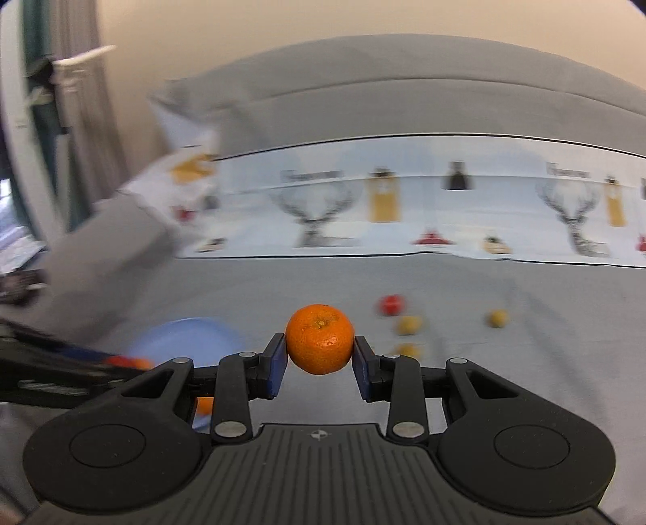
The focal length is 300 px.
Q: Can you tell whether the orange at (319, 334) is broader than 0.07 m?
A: Nope
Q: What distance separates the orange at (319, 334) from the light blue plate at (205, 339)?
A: 0.341 m
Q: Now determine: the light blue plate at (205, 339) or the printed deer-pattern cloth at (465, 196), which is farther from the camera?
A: The printed deer-pattern cloth
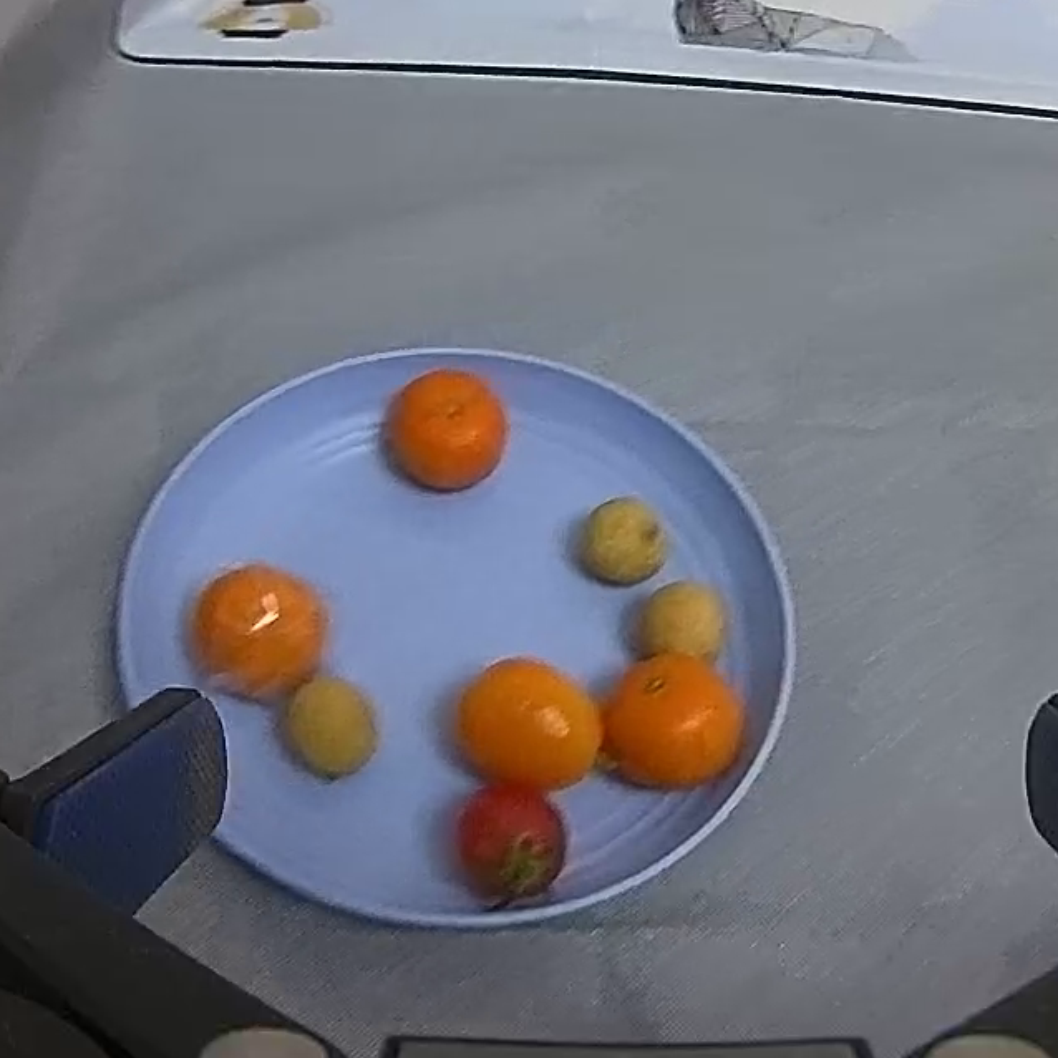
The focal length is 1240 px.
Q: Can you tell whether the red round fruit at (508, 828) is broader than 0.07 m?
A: Nope
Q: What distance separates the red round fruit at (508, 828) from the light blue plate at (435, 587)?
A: 0.094 m
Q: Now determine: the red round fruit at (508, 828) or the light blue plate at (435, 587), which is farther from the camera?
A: The light blue plate
